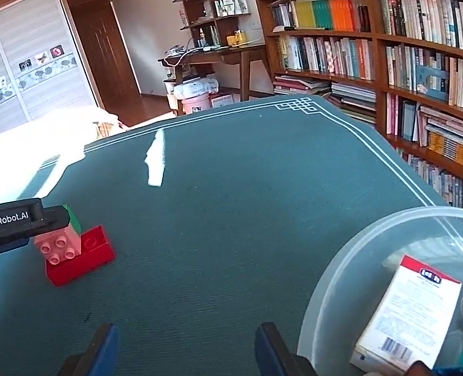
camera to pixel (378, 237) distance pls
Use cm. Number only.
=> 17.9
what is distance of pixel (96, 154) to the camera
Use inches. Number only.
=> 19.2
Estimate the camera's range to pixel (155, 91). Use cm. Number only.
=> 439.8
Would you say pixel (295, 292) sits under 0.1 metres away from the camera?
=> Nope
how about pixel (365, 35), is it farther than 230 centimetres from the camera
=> Nope
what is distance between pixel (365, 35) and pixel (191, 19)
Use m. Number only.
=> 1.744
